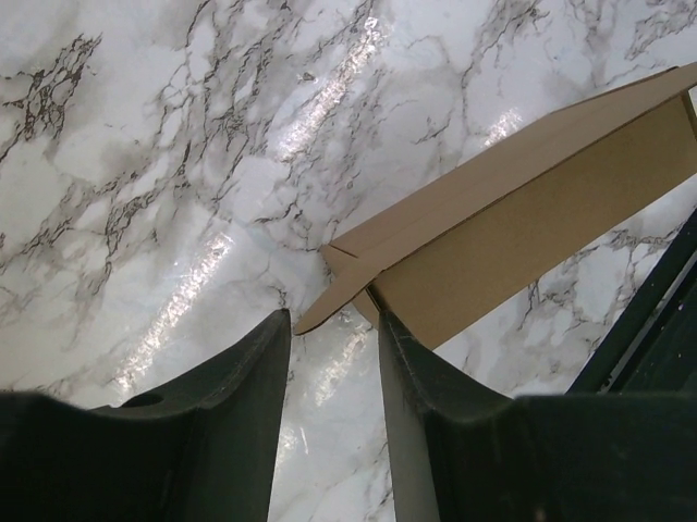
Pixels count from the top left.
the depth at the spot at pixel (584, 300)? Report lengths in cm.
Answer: 30.3 cm
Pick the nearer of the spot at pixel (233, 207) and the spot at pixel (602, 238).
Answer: The spot at pixel (233, 207)
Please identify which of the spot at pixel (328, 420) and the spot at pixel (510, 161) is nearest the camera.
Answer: The spot at pixel (510, 161)
